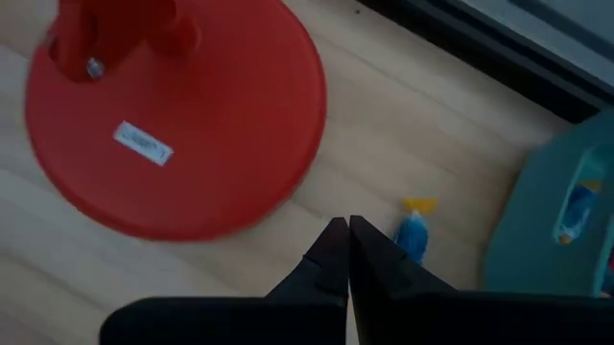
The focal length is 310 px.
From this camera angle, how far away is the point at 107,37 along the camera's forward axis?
0.11 m

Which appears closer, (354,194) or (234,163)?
(234,163)

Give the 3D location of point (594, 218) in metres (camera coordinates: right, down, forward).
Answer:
(0.111, 0.017, 0.121)

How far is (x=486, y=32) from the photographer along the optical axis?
0.18 metres

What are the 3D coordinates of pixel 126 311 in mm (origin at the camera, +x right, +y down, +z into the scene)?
(-22, 16, 36)

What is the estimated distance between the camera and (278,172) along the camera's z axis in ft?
0.49

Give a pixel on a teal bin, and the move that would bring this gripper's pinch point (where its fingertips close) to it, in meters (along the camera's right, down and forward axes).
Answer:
(555, 220), offset (0.099, 0.002, 0.029)

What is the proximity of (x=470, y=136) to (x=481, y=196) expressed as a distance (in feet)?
0.12

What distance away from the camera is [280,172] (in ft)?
0.49

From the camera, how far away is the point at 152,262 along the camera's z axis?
0.16 m

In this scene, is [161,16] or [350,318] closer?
[161,16]

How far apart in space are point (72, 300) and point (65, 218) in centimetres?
4.2

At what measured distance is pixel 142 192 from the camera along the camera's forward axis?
0.469ft

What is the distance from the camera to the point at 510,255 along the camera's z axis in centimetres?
15.6

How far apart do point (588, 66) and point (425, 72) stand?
98 millimetres

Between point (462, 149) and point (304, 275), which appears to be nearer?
point (304, 275)

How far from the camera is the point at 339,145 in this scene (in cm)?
18.2

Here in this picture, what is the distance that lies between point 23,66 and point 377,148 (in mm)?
204
